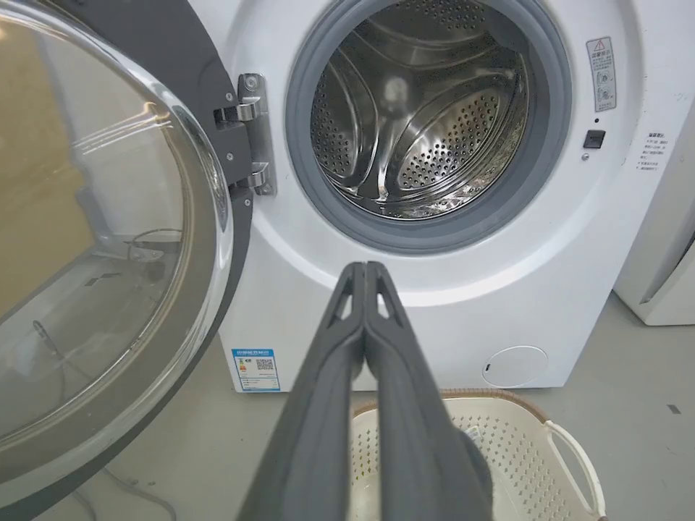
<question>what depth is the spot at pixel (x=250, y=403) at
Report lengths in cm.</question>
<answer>66.5 cm</answer>
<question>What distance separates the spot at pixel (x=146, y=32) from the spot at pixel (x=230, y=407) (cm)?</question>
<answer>59.9 cm</answer>
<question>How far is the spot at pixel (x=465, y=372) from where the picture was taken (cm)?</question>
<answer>60.5 cm</answer>
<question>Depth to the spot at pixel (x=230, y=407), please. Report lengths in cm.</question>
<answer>66.3 cm</answer>
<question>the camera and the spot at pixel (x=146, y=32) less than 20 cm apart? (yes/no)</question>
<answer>no</answer>
